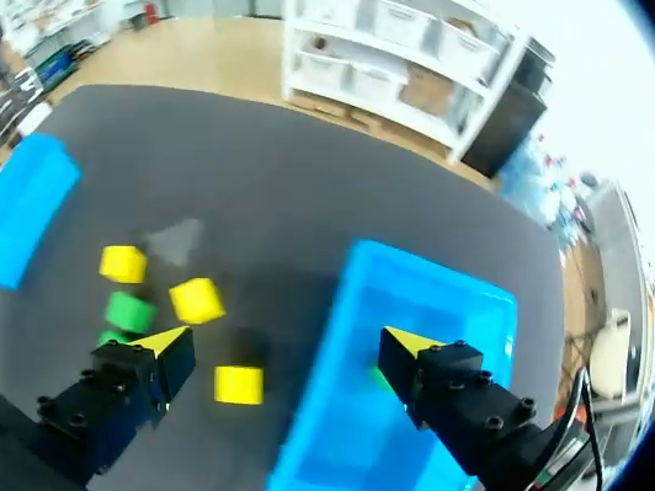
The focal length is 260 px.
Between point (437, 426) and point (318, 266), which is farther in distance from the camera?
point (318, 266)

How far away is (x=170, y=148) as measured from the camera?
0.290 m

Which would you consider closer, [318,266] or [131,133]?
[318,266]

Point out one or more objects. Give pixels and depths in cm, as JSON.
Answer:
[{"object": "green cube", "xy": [131, 310], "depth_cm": 17.8}]

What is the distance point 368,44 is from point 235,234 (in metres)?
1.229

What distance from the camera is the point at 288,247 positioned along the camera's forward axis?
25.8 cm

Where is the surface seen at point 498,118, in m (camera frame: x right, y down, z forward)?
(0.989, -0.696, 1.110)

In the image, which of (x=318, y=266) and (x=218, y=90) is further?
(x=218, y=90)

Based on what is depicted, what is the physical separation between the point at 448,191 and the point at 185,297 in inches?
13.25

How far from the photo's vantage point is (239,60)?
5.293 ft

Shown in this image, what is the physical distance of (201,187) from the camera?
271 mm

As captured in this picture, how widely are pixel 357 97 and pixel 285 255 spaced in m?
1.345

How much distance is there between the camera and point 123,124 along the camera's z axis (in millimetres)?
299

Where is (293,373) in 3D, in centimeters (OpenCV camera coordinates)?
(-2.7, 11.4, 21.0)

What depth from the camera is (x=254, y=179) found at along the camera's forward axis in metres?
0.286

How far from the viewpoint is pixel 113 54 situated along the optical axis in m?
1.651

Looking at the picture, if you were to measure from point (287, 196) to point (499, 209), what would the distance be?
311 mm

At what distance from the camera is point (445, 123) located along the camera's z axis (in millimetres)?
1314
